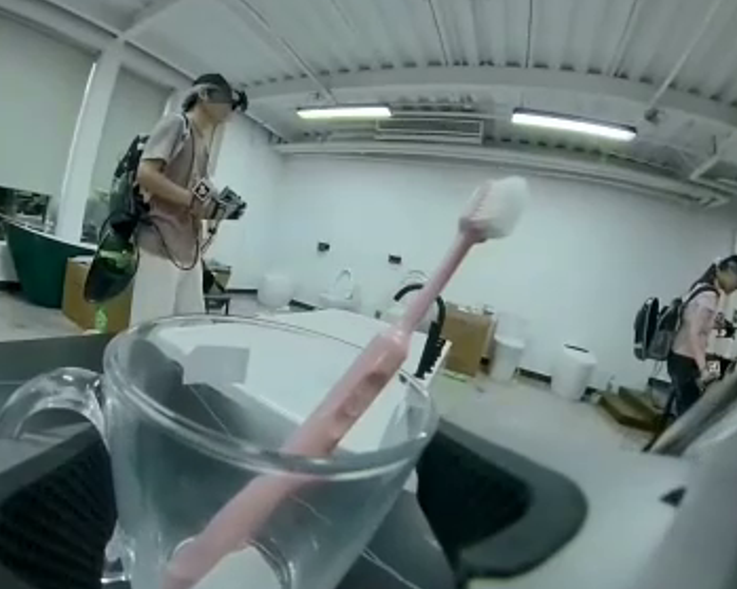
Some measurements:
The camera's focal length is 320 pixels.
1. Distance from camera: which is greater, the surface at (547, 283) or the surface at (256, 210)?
the surface at (256, 210)
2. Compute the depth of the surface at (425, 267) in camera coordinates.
4.35 m
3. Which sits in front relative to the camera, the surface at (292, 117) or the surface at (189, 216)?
the surface at (189, 216)
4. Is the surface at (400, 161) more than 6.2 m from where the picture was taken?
nope
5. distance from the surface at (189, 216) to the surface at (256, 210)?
3.65 m
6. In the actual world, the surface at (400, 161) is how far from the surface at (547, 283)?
2.46 m
